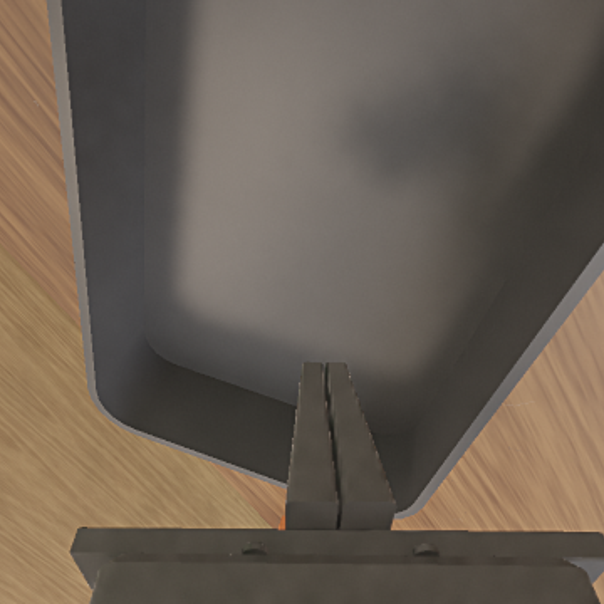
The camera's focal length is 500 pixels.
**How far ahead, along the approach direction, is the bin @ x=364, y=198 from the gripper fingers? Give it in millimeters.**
74 mm

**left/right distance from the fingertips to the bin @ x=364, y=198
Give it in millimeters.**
Right 19 mm

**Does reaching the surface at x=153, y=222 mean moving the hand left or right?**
Left

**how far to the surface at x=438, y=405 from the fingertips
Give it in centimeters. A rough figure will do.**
11 cm

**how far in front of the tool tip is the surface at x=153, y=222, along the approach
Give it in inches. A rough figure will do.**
4 in

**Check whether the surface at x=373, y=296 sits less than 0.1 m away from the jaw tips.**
Yes

